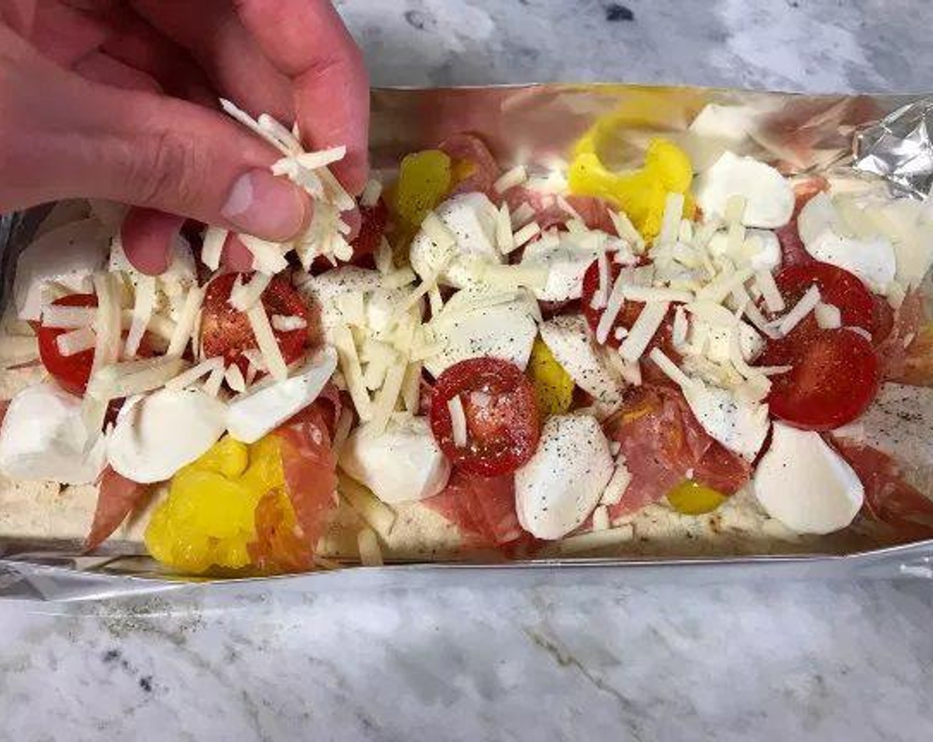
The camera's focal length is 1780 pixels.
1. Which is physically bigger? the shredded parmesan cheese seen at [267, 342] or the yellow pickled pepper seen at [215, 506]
the yellow pickled pepper
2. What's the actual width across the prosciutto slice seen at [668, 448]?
1.3 inches
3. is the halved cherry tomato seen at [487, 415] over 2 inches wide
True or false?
false
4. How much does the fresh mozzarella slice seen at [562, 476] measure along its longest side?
1.3 inches
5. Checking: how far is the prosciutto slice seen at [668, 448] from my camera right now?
17.8 inches
